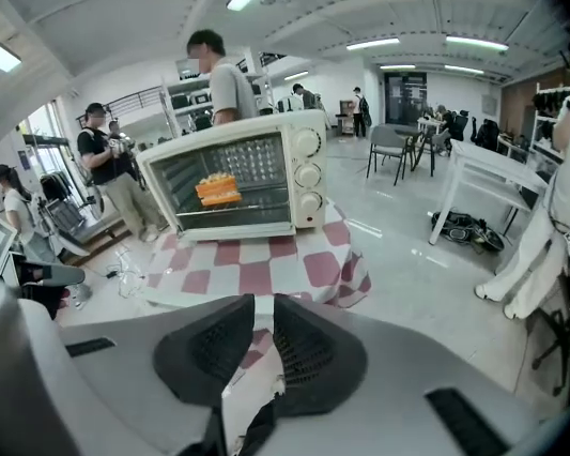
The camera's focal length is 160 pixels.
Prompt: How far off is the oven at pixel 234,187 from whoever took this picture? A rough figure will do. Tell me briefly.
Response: Somewhere near 38 centimetres.

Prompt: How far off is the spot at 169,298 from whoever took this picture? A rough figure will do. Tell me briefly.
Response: Somewhere near 28 centimetres.

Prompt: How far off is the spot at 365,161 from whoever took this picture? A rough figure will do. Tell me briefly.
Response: Somewhere near 293 centimetres.

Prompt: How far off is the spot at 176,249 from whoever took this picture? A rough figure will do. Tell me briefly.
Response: Somewhere near 40 centimetres.

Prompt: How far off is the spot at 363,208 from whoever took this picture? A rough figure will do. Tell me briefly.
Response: Somewhere near 175 centimetres.

